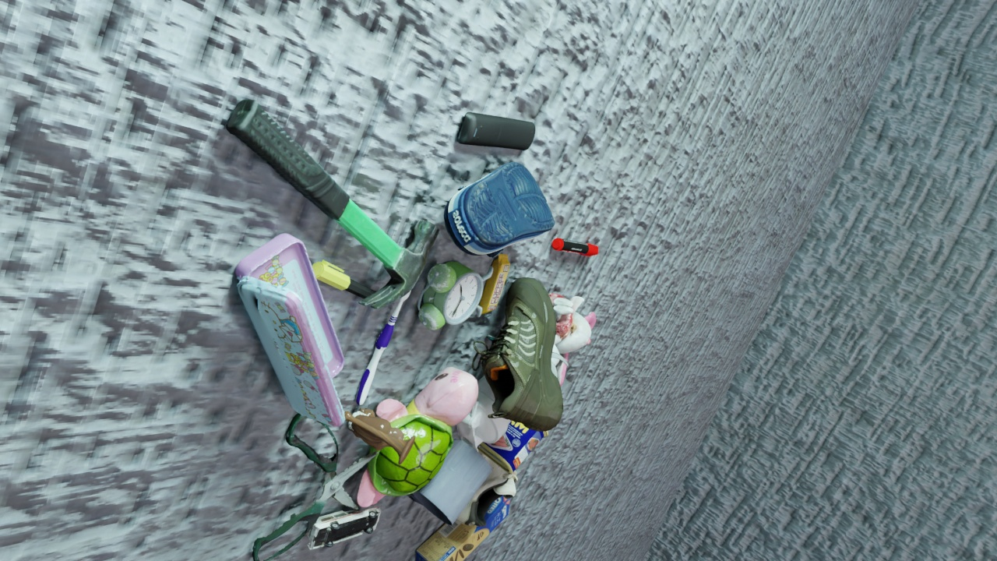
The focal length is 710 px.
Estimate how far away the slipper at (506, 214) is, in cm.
93.1
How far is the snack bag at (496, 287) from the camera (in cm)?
107.5
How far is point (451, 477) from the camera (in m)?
1.083
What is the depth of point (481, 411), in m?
1.125
